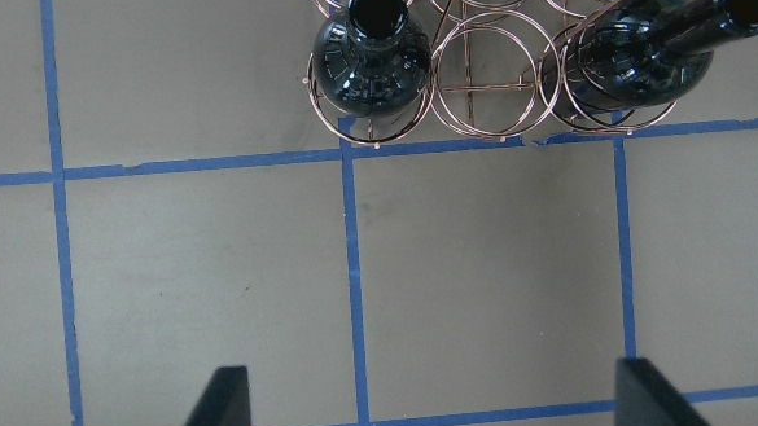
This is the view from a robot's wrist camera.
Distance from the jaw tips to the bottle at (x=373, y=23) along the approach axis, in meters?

I'd say 0.110 m.

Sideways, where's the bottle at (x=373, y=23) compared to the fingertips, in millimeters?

That's 17 mm to the left.

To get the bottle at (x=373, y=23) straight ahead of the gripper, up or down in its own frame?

It's up in the gripper's frame.

